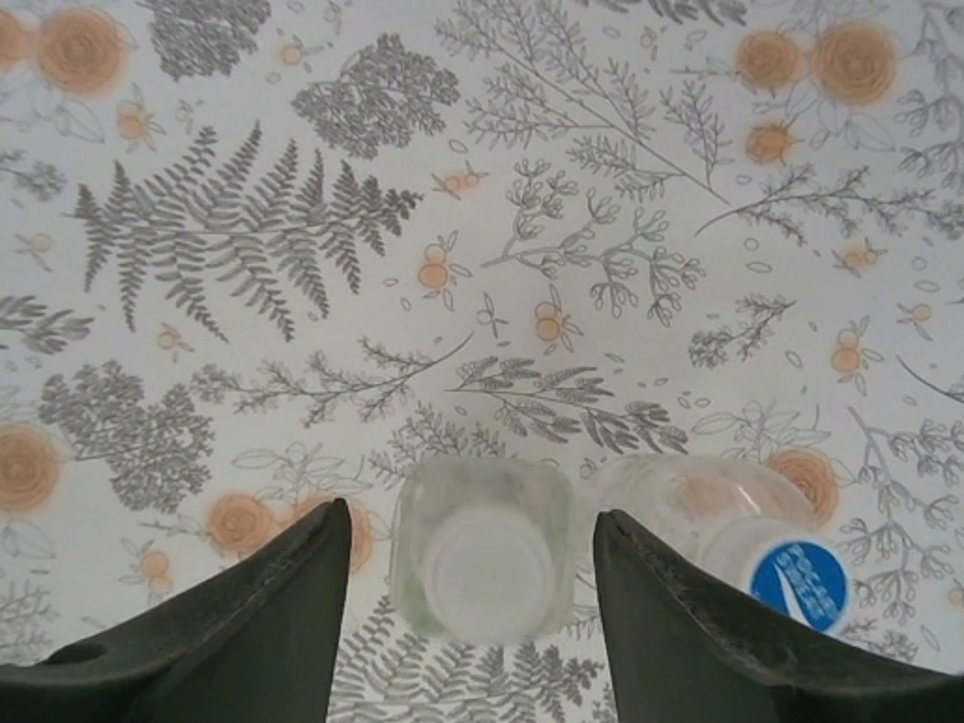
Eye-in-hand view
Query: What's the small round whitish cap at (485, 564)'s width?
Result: 3.1 cm
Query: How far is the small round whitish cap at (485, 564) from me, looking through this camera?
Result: 17.7 cm
